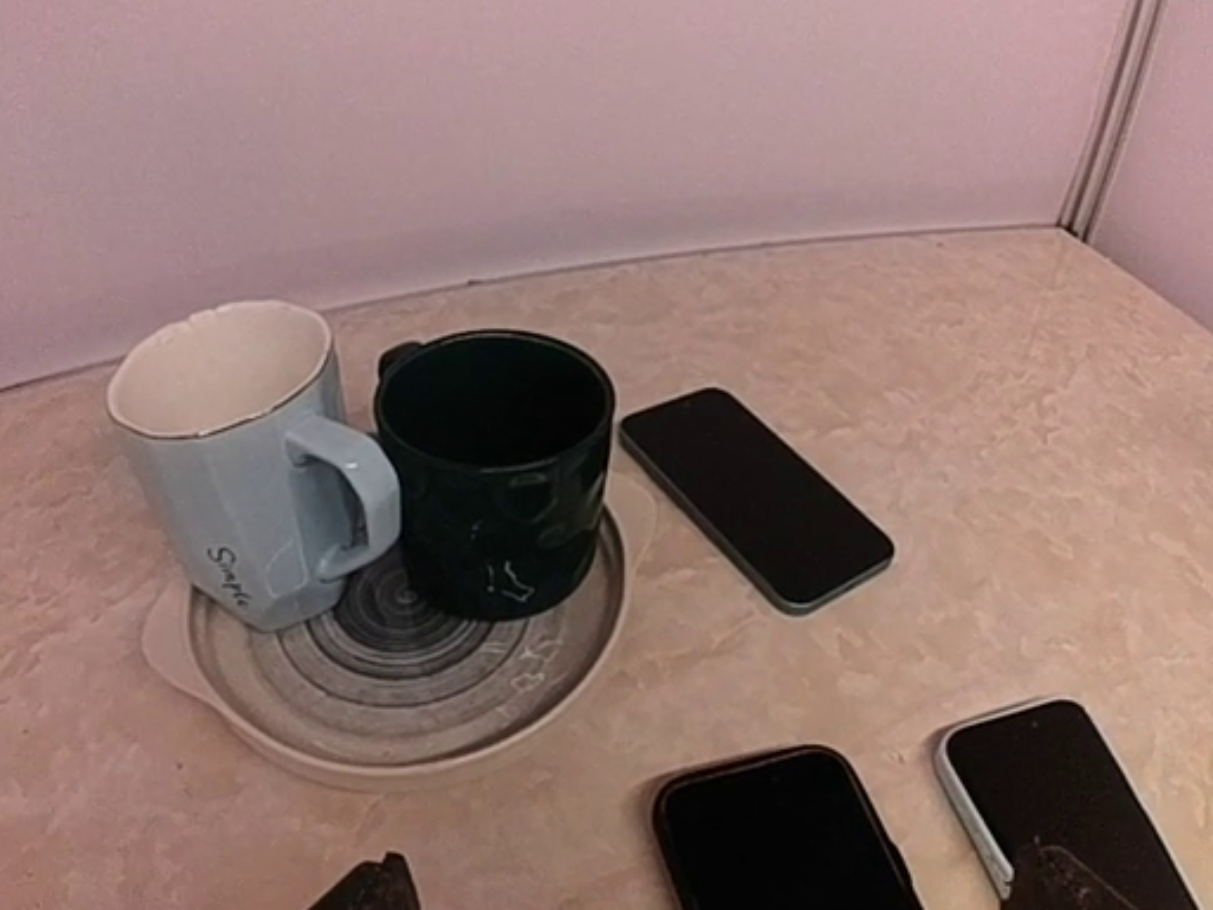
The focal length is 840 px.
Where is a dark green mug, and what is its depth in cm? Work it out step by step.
Pixel: (495, 419)
Opposite edges: (494, 332), (494, 620)
Size in the image = 620 - 332 = 288 px
Real size ≈ 11.6 cm
Depth = focal length × real size / size in the image = 840 × 11.6 / 288 = 33.8 cm
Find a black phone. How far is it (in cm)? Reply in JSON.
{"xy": [1032, 774], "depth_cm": 29.9}
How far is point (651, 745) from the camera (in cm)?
30.5
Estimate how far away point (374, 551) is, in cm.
26.0
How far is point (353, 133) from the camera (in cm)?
46.7
